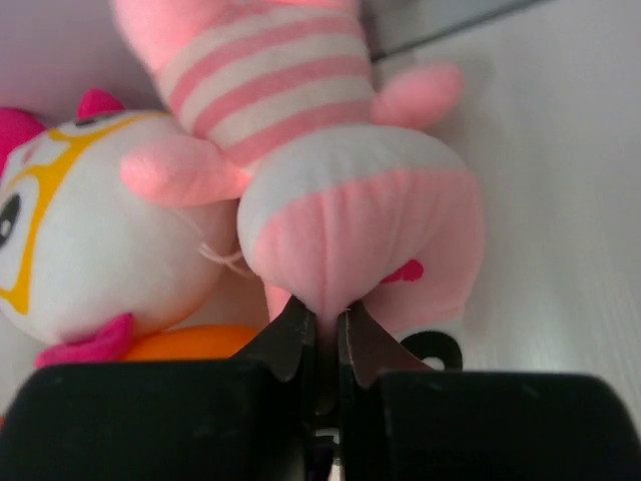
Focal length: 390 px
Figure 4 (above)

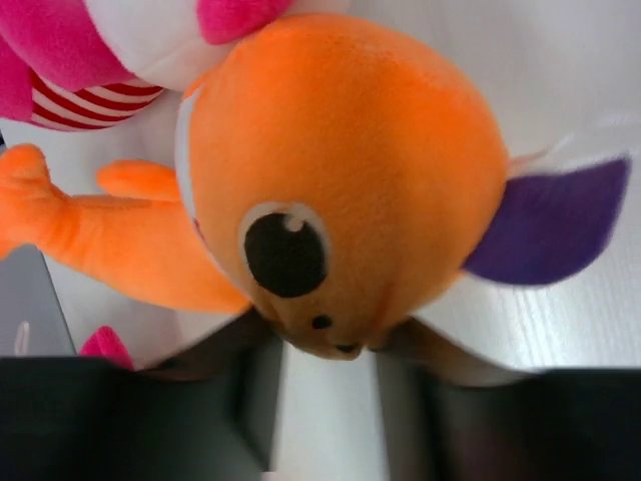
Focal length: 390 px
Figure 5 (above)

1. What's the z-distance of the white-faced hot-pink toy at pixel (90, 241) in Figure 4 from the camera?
I'd say 0.14 meters.
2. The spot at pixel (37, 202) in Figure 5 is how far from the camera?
It's about 0.15 meters away.
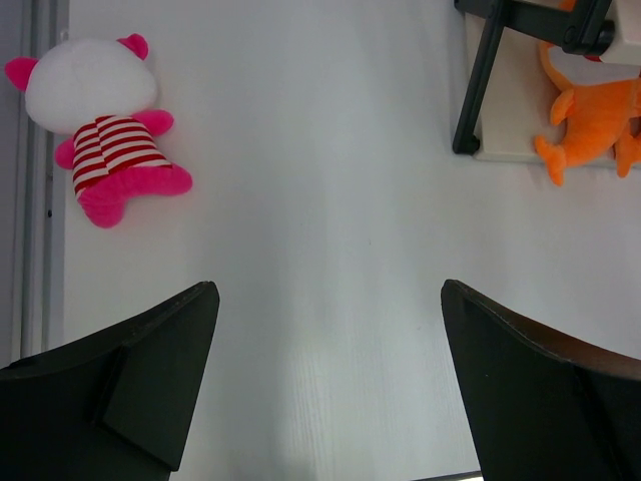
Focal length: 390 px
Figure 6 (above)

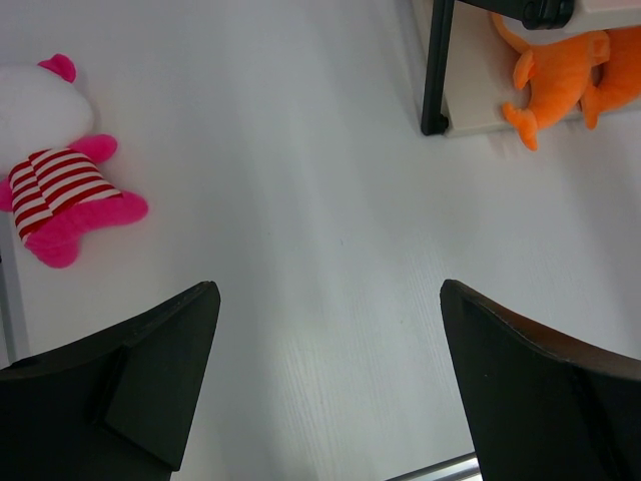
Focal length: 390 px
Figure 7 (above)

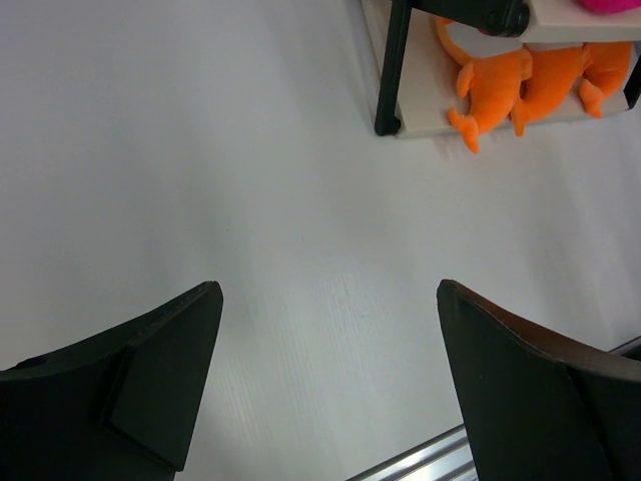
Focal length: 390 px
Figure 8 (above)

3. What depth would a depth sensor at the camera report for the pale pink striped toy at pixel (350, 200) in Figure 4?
I'd say 0.11 meters.
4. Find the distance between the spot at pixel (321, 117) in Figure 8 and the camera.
Looks like 0.49 meters.
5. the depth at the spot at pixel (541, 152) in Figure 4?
Estimated at 0.17 meters.
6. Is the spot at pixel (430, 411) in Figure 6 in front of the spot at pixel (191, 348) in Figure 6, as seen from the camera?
Nope.
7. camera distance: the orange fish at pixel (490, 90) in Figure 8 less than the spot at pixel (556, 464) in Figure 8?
Nope.
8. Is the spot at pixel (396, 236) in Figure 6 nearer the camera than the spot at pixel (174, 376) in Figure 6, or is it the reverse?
The spot at pixel (174, 376) in Figure 6, I think.
